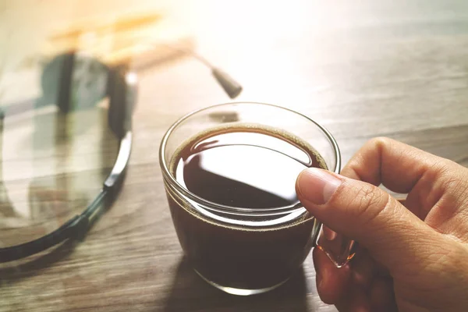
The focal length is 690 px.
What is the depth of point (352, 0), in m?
0.612
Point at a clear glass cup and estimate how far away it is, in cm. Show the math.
Pixel: (248, 230)
Opposite edges: (225, 104), (267, 289)
Size in the image = sqrt((267 - 225)^2 + (289 - 104)^2) = 190 px
Actual size ≈ 8.7 cm
Depth = focal length * actual size / size in the image = 690 * 8.7 / 190 = 31.6 cm
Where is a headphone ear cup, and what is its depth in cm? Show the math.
Pixel: (120, 101)
Opposite edges: (119, 66), (121, 136)
Size in the image = sqrt((121 - 119)^2 + (136 - 66)^2) = 70 px
Actual size ≈ 4.6 cm
Depth = focal length * actual size / size in the image = 690 * 4.6 / 70 = 45.3 cm
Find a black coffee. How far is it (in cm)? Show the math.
Pixel: (242, 186)
Opposite edges: (239, 127), (244, 288)
Size in the image = sqrt((244 - 239)^2 + (288 - 127)^2) = 161 px
Actual size ≈ 7.5 cm
Depth = focal length * actual size / size in the image = 690 * 7.5 / 161 = 32.1 cm
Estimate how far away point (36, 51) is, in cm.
50.3
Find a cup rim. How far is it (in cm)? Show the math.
Pixel: (229, 207)
Opposite edges: (161, 168), (340, 167)
Size in the image = sqrt((340 - 161)^2 + (168 - 167)^2) = 179 px
Actual size ≈ 7.5 cm
Depth = focal length * actual size / size in the image = 690 * 7.5 / 179 = 28.9 cm
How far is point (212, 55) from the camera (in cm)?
51.2
